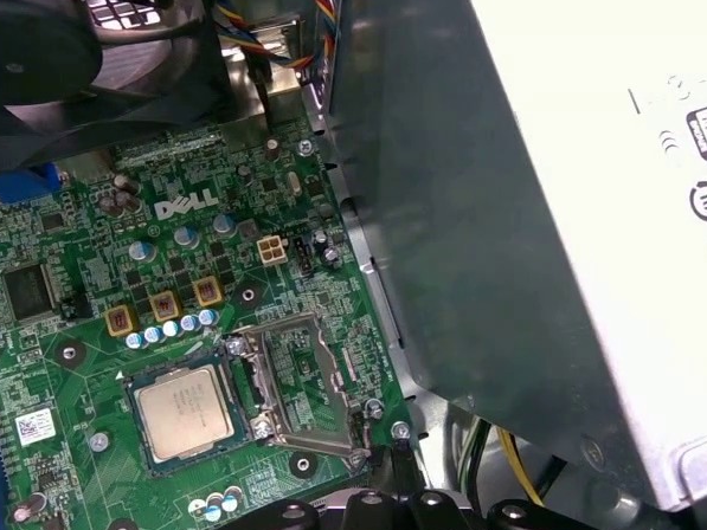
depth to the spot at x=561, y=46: 0.074 m.
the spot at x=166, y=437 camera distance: 0.188 m.
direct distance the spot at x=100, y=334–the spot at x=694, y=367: 0.202 m.
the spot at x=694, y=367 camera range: 0.069 m.
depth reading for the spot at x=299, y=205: 0.212 m.
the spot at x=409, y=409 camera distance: 0.213 m.
